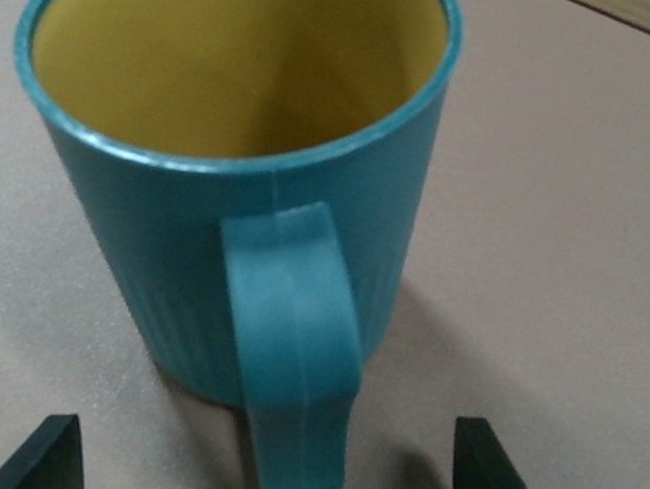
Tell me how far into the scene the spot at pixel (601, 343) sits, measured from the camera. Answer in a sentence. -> The camera is separated from the spot at pixel (601, 343) by 18.6 centimeters.
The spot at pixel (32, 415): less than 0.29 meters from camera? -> Yes.
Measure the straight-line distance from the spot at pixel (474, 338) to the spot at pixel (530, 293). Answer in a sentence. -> The Euclidean distance from the spot at pixel (474, 338) to the spot at pixel (530, 293) measures 2.5 centimeters.
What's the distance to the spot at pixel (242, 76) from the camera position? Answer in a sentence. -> From the viewpoint of this photo, the spot at pixel (242, 76) is 17.4 centimeters away.
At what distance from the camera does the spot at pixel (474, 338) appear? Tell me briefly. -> The spot at pixel (474, 338) sits 18.6 centimeters from the camera.
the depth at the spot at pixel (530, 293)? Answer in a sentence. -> From the lens, the spot at pixel (530, 293) is about 19.6 centimeters away.
